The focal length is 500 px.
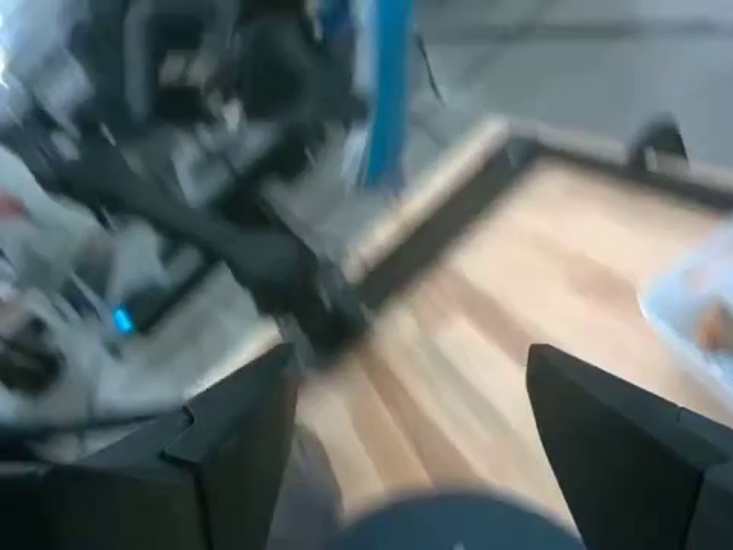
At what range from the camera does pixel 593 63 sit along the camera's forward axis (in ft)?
7.790

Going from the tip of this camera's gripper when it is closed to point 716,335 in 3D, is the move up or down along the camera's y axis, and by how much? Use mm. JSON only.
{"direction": "down", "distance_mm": 25}

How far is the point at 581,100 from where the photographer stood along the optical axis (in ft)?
7.347

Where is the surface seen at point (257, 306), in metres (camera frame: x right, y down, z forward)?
(-0.134, 0.039, 0.609)

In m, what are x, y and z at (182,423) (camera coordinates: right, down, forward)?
(-0.026, 0.021, 0.068)

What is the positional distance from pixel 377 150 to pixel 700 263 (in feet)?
0.861

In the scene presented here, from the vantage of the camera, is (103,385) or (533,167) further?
(103,385)

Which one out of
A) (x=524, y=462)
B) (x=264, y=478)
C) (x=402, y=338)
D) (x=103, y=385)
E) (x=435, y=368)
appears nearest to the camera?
(x=264, y=478)

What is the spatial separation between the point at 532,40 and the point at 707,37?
1.103 metres

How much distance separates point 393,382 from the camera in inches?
22.17

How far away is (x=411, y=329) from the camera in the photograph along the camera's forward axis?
603 millimetres

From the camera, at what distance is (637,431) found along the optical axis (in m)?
0.069

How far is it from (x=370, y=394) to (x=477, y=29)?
3.584 metres

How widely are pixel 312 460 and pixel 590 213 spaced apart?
15.74 inches

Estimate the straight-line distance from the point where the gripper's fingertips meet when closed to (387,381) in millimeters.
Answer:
472

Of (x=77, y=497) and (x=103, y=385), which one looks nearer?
(x=77, y=497)

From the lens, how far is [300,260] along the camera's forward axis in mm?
607

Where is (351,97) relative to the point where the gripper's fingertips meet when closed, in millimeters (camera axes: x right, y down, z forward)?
(-18, -116, 160)

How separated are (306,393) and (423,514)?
0.252 meters

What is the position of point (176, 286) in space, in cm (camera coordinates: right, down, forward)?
(-39.7, 2.4, 103.1)

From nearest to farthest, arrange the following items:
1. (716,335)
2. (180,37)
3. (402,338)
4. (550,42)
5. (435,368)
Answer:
1. (180,37)
2. (716,335)
3. (435,368)
4. (402,338)
5. (550,42)

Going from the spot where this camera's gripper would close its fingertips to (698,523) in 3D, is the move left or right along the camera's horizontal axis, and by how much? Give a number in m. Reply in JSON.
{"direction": "right", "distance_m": 0.029}

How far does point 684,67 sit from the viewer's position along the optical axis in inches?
76.85

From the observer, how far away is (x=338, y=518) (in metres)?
0.487

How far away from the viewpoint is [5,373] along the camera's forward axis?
152.35 inches

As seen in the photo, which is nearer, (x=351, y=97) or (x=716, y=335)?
(x=351, y=97)

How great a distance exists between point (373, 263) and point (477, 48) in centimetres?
308.3
